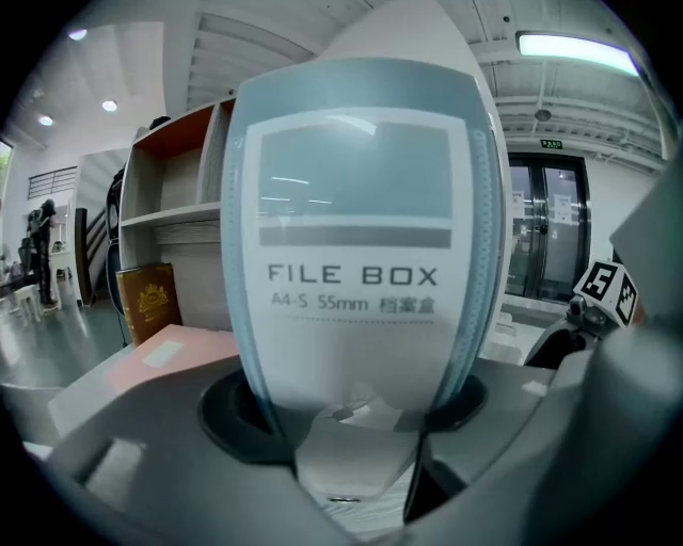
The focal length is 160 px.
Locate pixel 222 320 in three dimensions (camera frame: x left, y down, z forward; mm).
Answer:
(336, 146, 373)

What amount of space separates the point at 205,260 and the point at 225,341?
0.213 meters

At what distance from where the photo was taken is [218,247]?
0.340 m

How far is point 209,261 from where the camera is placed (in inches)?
13.54

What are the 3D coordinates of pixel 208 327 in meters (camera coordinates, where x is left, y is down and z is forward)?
(0.395, 0.176, 0.373)

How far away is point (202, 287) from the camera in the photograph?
35.3 centimetres

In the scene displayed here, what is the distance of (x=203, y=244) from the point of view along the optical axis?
334mm

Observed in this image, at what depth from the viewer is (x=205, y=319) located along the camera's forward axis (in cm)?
36.8

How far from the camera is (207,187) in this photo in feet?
0.676

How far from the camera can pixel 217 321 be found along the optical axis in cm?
37.2

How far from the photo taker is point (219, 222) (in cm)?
31.3

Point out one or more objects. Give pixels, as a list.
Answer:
- brown book [148, 301]
